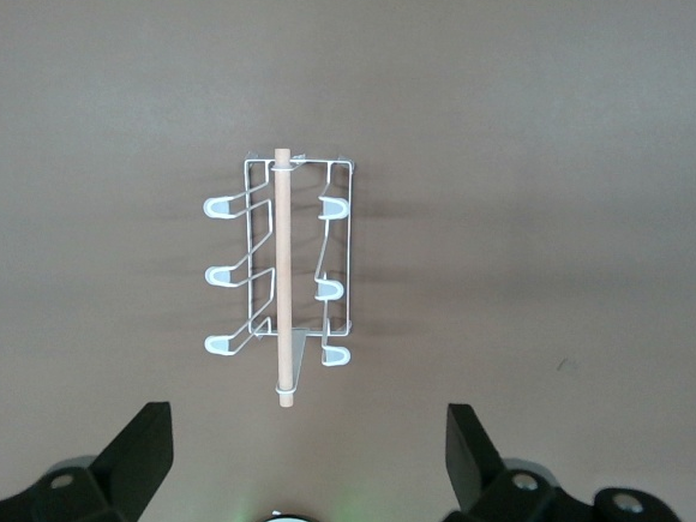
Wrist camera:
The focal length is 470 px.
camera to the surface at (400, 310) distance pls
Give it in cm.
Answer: Roughly 61.9 centimeters
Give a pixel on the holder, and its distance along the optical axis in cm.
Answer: (281, 269), 42.5 centimeters
